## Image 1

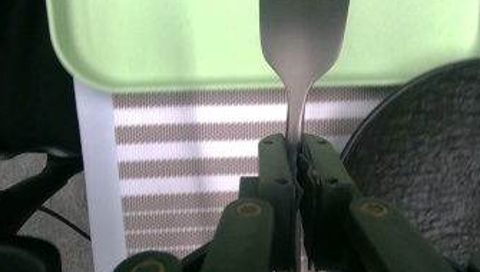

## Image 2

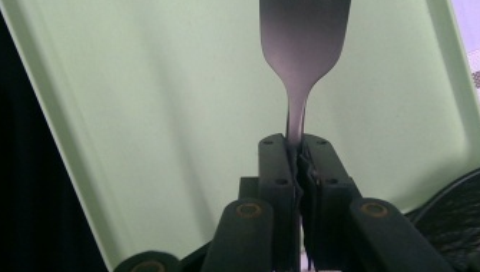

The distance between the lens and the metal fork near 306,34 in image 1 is 9.7 centimetres.
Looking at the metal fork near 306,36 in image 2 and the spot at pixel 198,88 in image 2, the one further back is the spot at pixel 198,88 in image 2.
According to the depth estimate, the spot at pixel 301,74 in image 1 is 9.7 centimetres from the camera.
